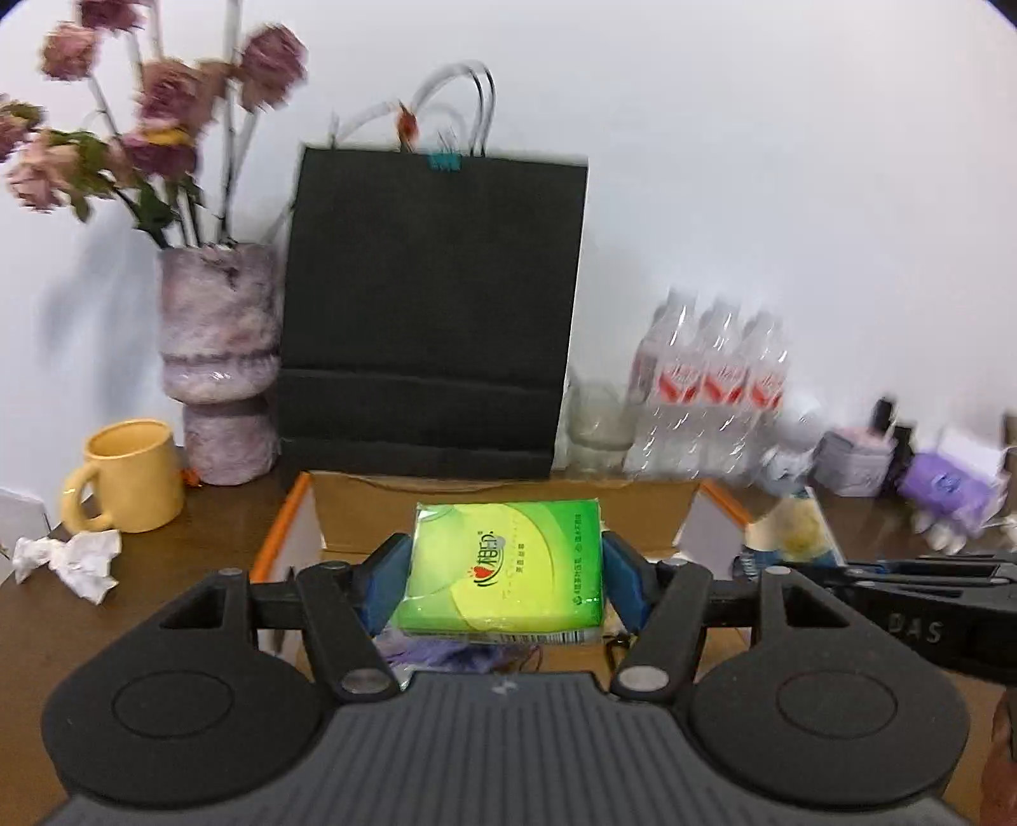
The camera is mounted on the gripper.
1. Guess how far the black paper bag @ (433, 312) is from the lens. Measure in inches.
15.5 inches
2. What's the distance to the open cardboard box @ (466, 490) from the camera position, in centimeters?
36.2 centimeters
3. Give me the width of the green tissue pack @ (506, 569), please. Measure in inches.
2.1 inches
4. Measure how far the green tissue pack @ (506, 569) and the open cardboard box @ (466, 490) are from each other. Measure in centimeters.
23.6 centimeters
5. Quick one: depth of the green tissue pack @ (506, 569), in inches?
5.0 inches
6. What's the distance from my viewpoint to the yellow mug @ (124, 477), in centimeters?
30.8 centimeters
